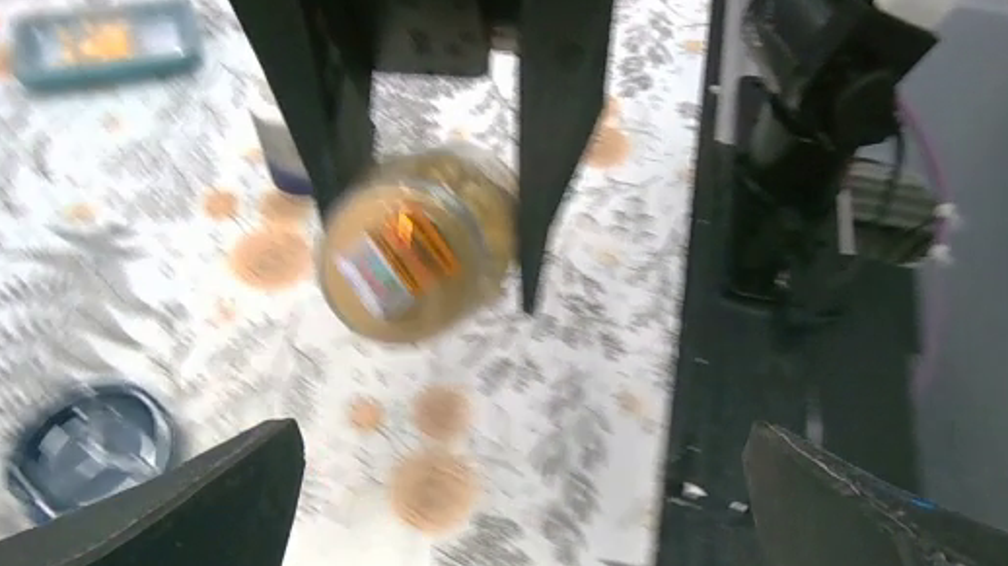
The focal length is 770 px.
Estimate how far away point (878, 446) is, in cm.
39.5
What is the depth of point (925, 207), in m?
0.48
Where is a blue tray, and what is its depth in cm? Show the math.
Position in the image: (109, 37)
Endpoints: (13, 56), (198, 33)
Size in pixels = sqrt((198 - 13)**2 + (56 - 33)**2) = 186 px
True size ~ 11.8 cm
Depth = focal length * true size / size in pixels = 770 * 11.8 / 186 = 48.8 cm
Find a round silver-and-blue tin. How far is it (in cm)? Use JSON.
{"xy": [90, 450], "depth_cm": 35.8}
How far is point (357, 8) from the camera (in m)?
0.22
